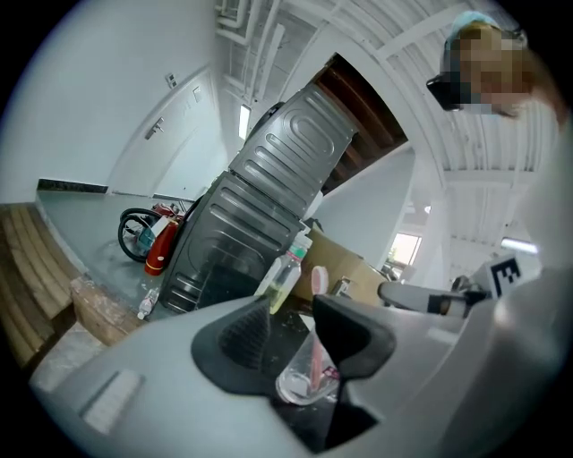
(1) Tell me the distance from the viewpoint to the spot at pixel x=300, y=149. Answer in millimetres.
Solution: 681 mm
(2) Taking depth into account, what's the distance between the spot at pixel x=310, y=126 and the spot at pixel x=384, y=142 (millimetres)?
Solution: 1373 mm
(3) Give me the difference in range between the spot at pixel x=384, y=142 and the spot at pixel x=274, y=293, the first being farther. Answer in millimetres.
Solution: 1044 mm
(4) Which of the spot at pixel x=246, y=170 and the spot at pixel x=325, y=199 is at the greater distance from the camera?
Solution: The spot at pixel x=325, y=199
(5) distance from camera to the spot at pixel x=295, y=153 (millimetres)?
Solution: 675 mm
(6) Depth estimate for the spot at pixel x=310, y=126, please. Answer in millimetres.
Solution: 679 mm
